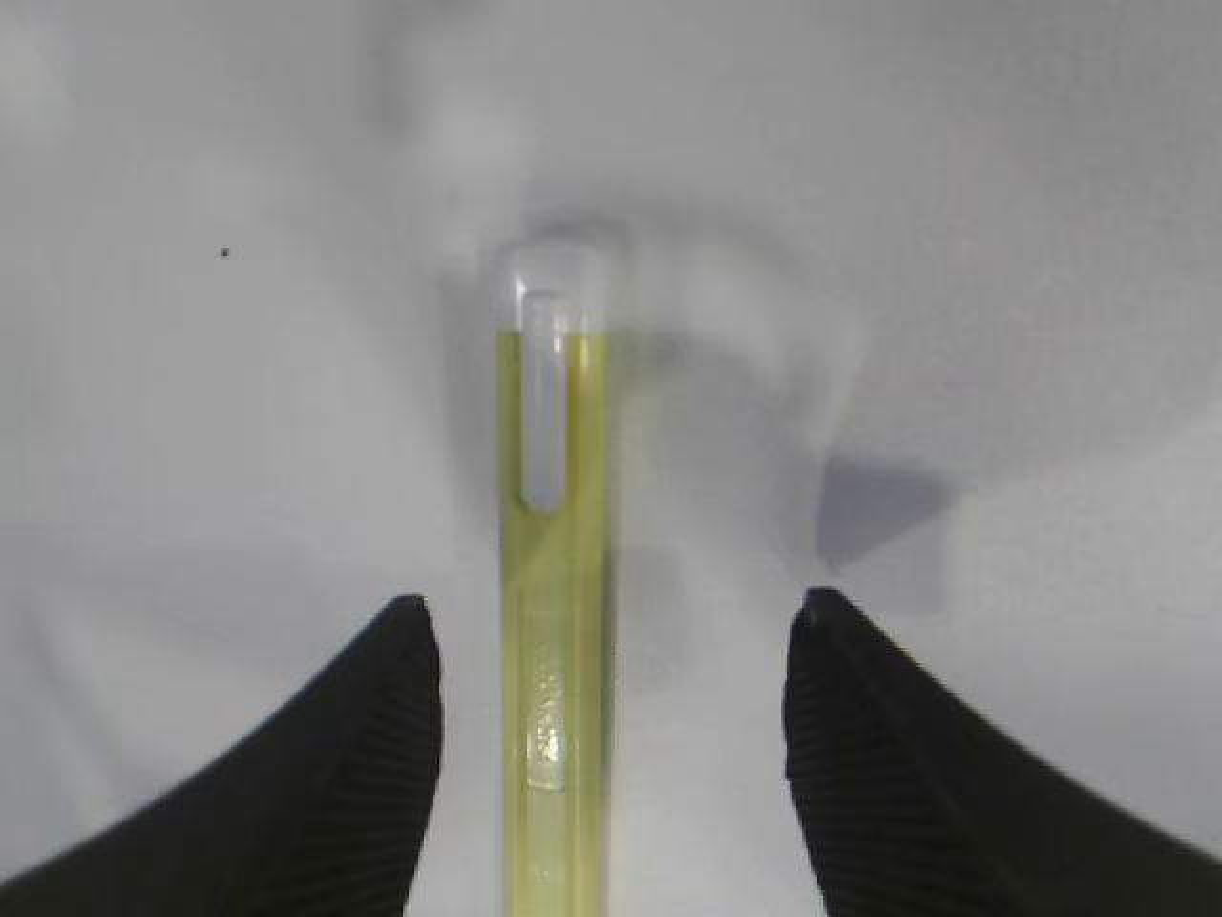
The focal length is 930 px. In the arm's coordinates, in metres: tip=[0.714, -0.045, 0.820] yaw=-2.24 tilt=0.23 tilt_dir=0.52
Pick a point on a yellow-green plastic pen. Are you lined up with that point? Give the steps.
Yellow-green plastic pen: at (556, 629)
Where the gripper would land: (636, 536)
Offset right in the picture: about -0.011 m
Offset up in the picture: about -0.015 m
Picture right, in the arm's axes = (cos(yaw), sin(yaw)) = (cos(-2.24), sin(-2.24)) = (-0.620, -0.784)
Picture up, in the arm's axes = (-sin(yaw), cos(yaw)) = (0.784, -0.620)
Move = offset right * picture right + offset up * picture up = -0.011 * (-0.620, -0.784) + (-0.015) * (0.784, -0.620) = (-0.005, 0.018) m
Target = tip + move = (0.714, -0.045) + (-0.005, 0.018) = (0.709, -0.027) m
Distance to move = sqrt((-0.005)^2 + 0.018^2) = 0.019 m
Lined up (within 0.02 m)? 0.019 < 0.02, so yes
